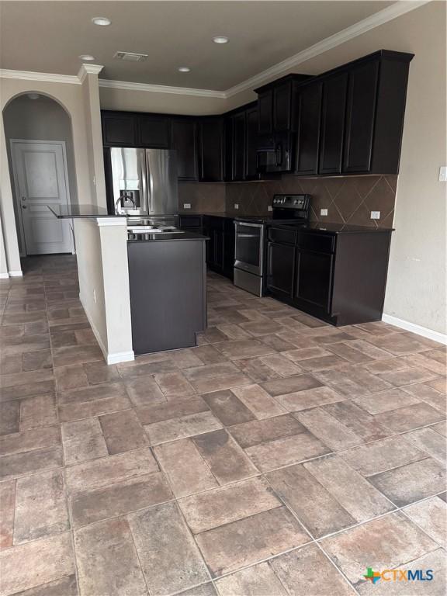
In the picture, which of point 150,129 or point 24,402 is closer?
point 24,402

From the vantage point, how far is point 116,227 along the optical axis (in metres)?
2.87

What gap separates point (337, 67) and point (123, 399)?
344 centimetres

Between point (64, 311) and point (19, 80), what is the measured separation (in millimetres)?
3542

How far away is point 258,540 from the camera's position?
5.01 feet

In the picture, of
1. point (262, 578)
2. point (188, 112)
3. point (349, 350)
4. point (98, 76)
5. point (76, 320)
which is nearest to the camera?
point (262, 578)

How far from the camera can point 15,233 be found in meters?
5.94

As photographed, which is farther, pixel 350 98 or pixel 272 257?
pixel 272 257

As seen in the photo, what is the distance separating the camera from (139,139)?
617cm

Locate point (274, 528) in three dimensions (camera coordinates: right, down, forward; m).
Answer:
(0.19, 0.88, 1.58)

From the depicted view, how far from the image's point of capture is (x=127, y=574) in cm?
139

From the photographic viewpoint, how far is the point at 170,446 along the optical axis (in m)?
2.09

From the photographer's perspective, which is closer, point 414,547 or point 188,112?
point 414,547

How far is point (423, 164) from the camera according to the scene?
349 centimetres

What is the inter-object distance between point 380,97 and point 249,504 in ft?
10.8

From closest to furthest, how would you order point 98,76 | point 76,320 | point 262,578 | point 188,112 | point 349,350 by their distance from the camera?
point 262,578
point 349,350
point 76,320
point 98,76
point 188,112

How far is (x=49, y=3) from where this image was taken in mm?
3572

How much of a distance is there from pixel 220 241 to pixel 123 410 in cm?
388

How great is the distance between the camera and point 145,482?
184 centimetres

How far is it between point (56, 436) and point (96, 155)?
14.9 ft

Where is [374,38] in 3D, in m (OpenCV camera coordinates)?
(1.41, -2.43, 3.88)

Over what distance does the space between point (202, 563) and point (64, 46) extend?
17.0 ft

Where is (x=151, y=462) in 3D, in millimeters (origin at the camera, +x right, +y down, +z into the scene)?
(-342, 782, 1975)
